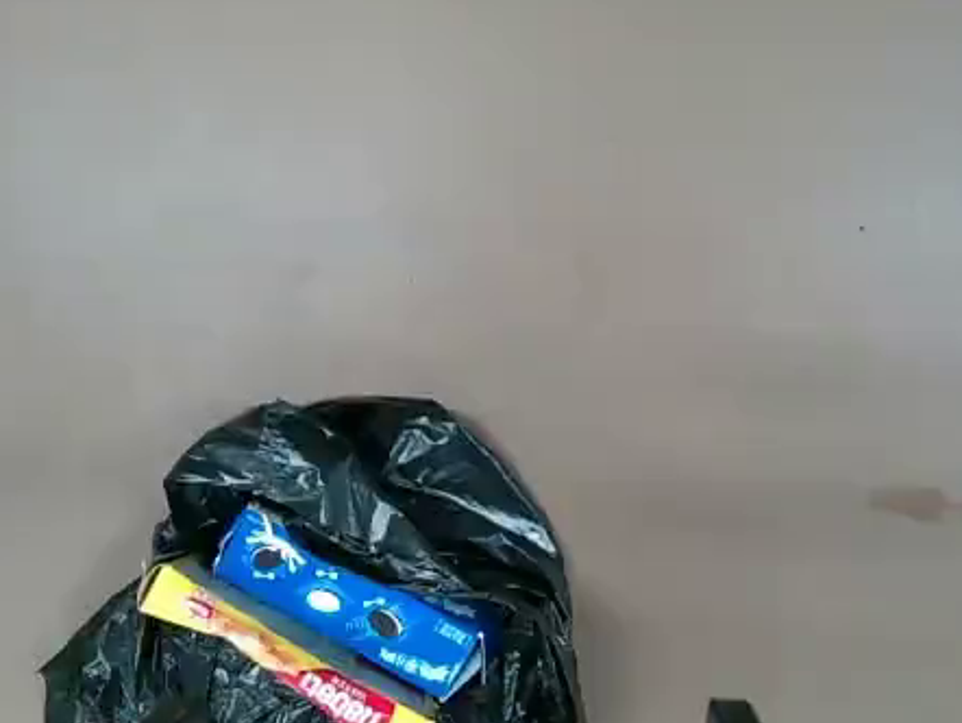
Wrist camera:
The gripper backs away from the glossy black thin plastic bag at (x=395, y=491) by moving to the right.
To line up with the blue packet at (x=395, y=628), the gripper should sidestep left.
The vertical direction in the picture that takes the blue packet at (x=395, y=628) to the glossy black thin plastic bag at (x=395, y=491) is up.
